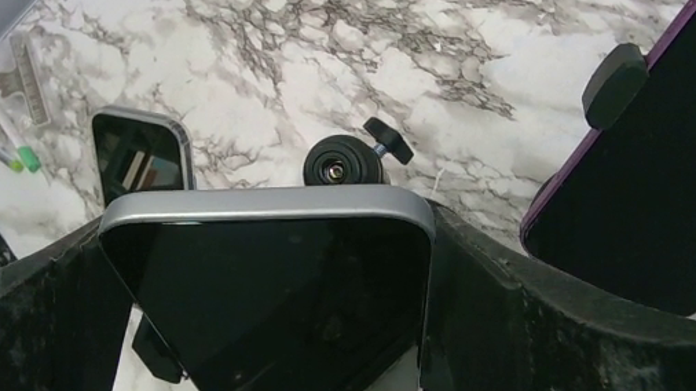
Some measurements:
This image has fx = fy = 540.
1. Relative to the photo, should the purple-cased phone located at <695, 2> be pushed down or up so it arrives at the purple-edged phone located at <636, 215>?
down
2. Is the purple-cased phone located at <695, 2> to the right of the tool center point of the end effector?
yes
3. which way should the gripper go, right or left, to line up with the purple-edged phone located at <636, 215>?
right
4. Does a forward move of 67 millimetres take the gripper's fingertips past the purple-cased phone located at <695, 2>?
yes
